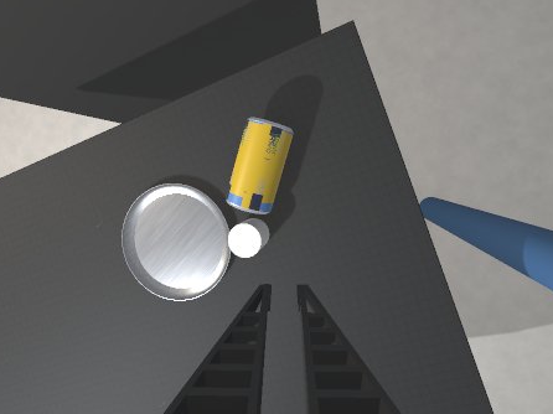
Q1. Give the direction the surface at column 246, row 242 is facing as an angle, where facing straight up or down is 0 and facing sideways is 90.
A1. Approx. 0°.

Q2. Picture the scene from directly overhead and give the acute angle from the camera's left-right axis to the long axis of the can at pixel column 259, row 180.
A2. Approx. 74°.

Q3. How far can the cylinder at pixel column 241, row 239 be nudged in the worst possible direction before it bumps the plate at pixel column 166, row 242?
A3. Approx. 1 cm.

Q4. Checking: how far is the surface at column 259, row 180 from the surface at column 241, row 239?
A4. Approx. 9 cm.

